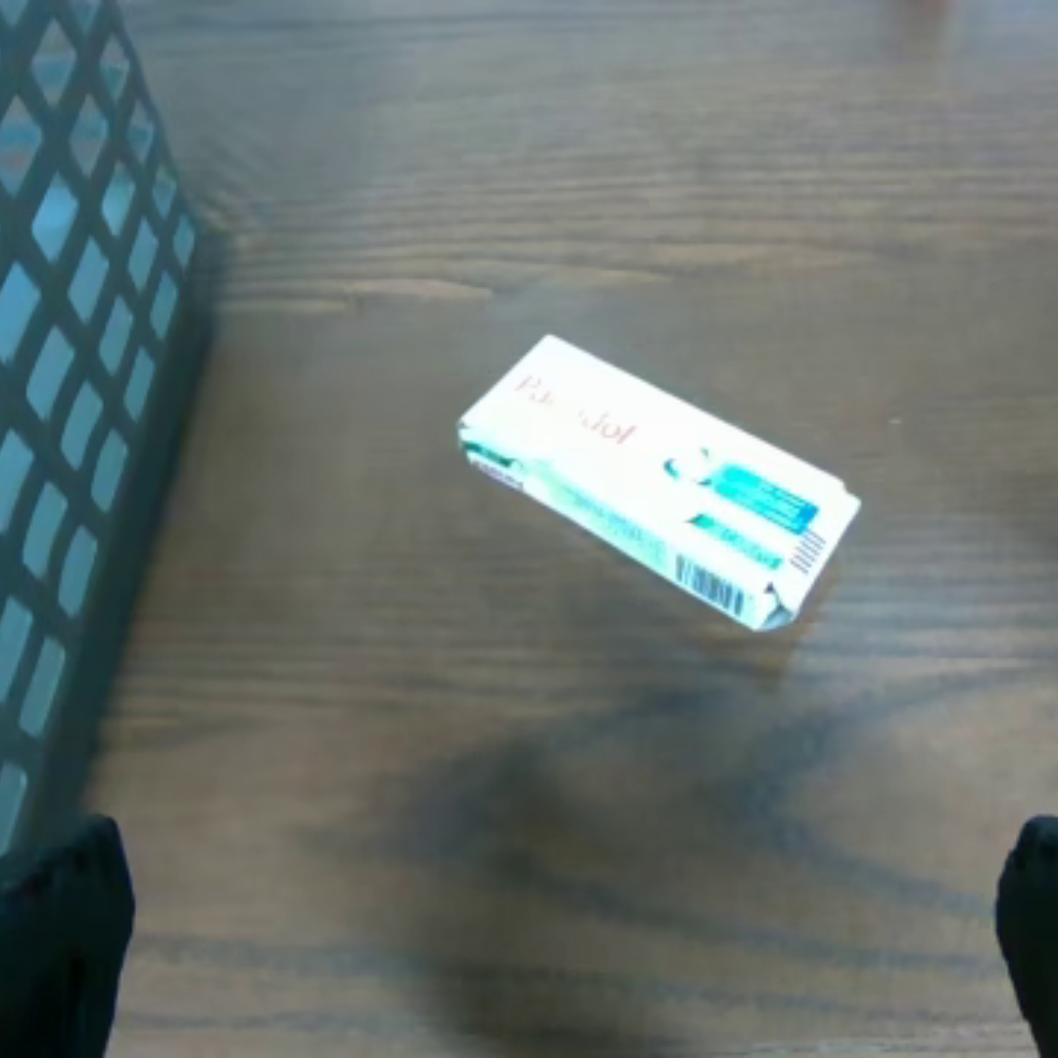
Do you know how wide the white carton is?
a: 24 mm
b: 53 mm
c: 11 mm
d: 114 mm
b
